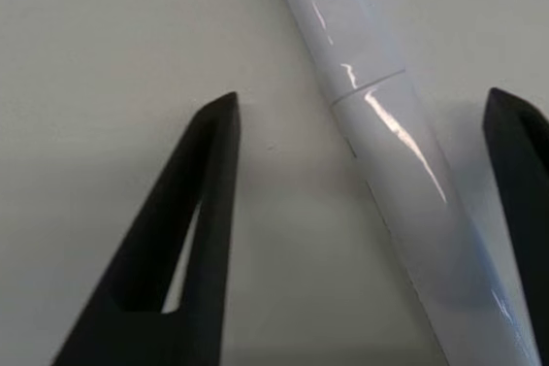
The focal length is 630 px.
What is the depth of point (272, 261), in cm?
12.7
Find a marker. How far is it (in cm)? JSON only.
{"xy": [362, 73], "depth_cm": 12.1}
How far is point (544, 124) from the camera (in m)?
0.114
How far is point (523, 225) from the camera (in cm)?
10.8
